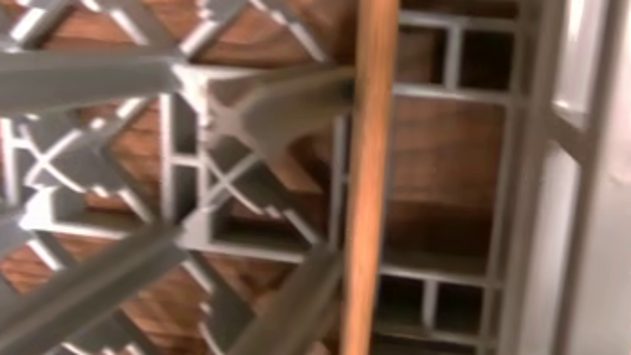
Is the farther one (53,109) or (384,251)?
(384,251)

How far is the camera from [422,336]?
170 millimetres

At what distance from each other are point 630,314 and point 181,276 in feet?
0.510

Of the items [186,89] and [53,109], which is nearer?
[53,109]

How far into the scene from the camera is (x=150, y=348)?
0.200 metres

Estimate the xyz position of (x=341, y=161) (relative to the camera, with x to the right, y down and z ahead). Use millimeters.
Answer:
(8, -5, 167)

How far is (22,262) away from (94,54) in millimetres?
111

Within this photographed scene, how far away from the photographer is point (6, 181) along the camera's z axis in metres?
0.200

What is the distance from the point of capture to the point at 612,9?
67 mm

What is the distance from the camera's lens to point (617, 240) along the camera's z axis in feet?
0.229

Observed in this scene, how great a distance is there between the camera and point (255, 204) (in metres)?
0.161

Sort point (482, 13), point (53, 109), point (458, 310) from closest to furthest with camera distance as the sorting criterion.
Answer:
point (53, 109) < point (482, 13) < point (458, 310)

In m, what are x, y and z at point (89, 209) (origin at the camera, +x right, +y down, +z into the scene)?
(-0.071, 0.011, 0.198)

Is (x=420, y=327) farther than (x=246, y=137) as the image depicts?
Yes

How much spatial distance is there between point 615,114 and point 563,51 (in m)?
0.036

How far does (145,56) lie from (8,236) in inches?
3.02

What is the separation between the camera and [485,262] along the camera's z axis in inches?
6.60

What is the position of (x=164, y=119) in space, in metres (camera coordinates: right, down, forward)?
(-0.043, -0.017, 0.178)

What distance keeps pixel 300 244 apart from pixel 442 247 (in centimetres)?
4.3

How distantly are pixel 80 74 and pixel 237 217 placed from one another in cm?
6.9

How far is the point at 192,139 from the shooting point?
0.595 ft

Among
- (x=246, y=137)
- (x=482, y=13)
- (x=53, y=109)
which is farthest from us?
(x=482, y=13)

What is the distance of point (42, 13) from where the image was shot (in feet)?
0.592
